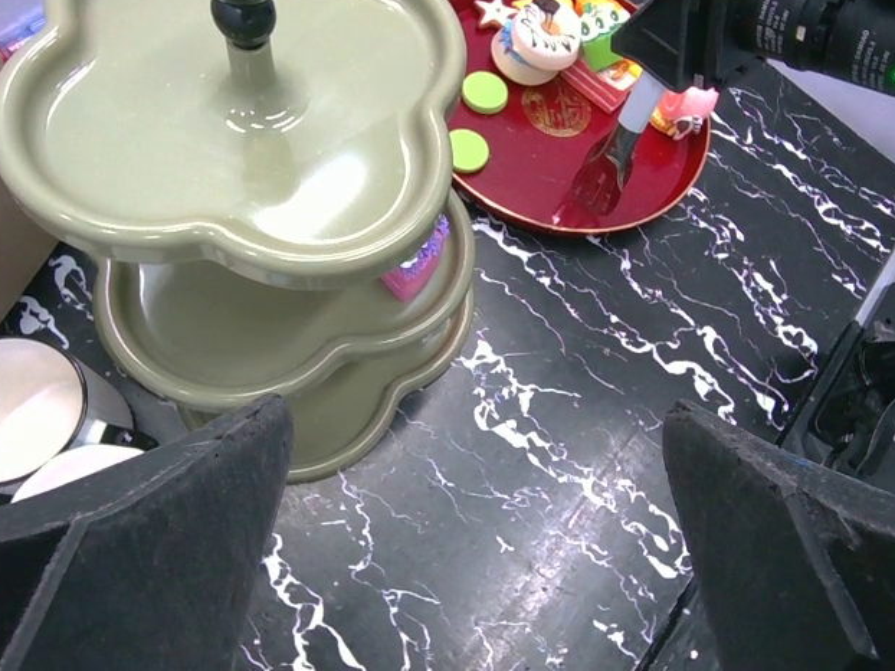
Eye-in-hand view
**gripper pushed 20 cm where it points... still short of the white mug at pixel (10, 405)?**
no

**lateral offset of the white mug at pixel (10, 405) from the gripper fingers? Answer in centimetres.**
left 28.1 cm

